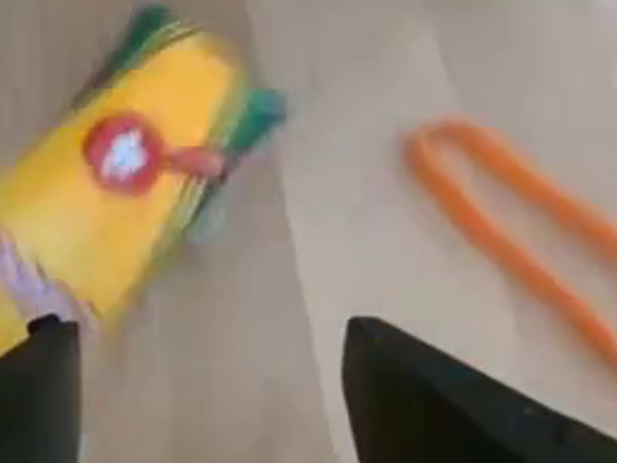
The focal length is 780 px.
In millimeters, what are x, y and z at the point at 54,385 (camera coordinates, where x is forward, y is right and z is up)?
(80, -27, -17)

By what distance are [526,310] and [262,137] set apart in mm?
67

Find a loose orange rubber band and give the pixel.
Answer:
[565,250]

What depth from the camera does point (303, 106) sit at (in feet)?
0.573

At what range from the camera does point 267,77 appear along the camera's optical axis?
0.569 ft

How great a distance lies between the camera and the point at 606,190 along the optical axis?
198mm

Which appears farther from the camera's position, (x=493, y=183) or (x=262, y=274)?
(x=493, y=183)

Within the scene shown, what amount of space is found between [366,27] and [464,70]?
0.085ft

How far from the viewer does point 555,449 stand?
0.240 ft

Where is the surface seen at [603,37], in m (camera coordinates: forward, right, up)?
(0.215, 0.073, 0.050)

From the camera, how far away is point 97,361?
13.9 centimetres

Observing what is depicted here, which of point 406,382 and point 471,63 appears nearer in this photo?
point 406,382

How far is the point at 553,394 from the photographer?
0.570 feet

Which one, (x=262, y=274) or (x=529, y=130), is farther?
(x=529, y=130)

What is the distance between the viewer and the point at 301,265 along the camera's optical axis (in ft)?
0.530

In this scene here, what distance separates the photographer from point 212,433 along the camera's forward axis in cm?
14.3

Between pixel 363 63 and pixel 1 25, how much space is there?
0.083 metres

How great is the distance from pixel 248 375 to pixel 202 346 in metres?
0.010
